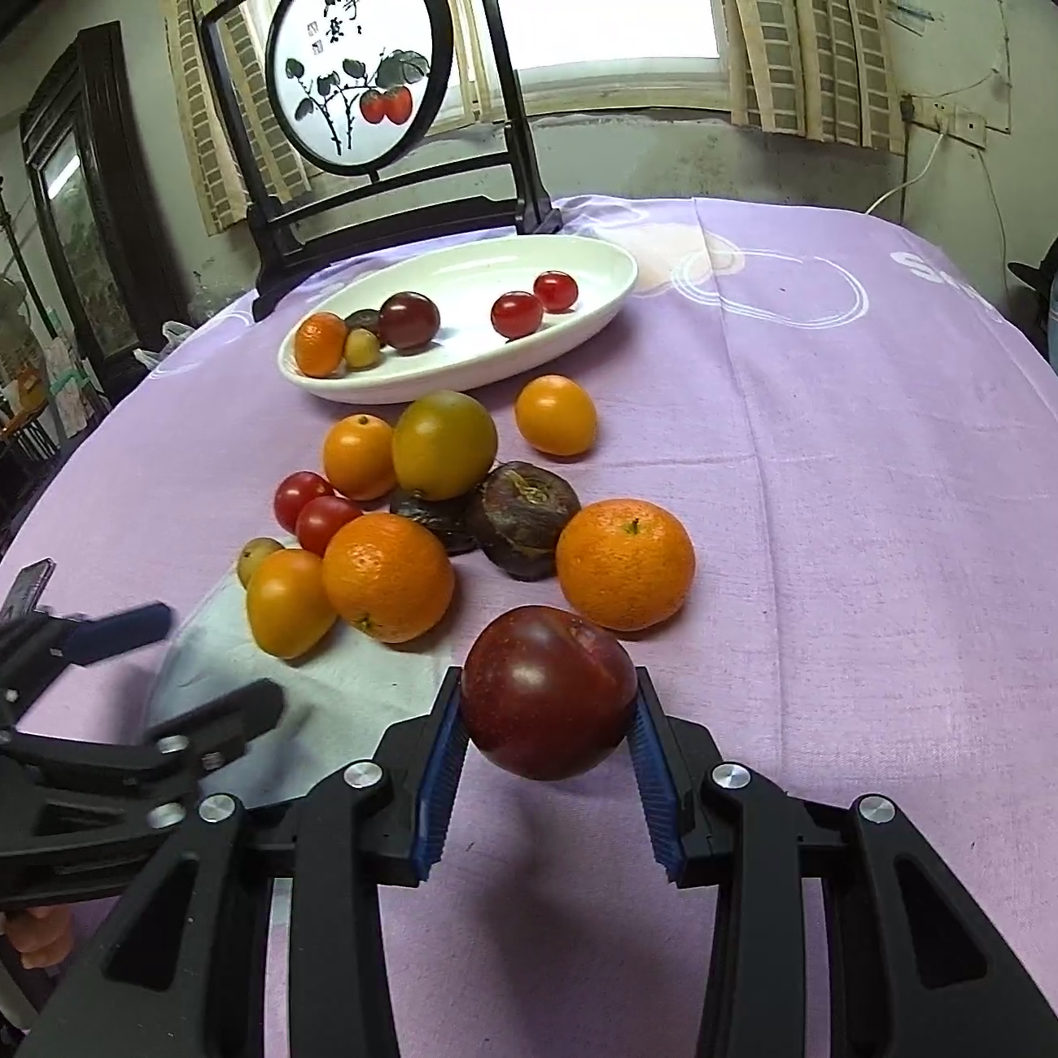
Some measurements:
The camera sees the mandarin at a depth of 14 centimeters.
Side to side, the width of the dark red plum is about 4 centimeters.
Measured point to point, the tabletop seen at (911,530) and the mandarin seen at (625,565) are 12 centimeters apart.
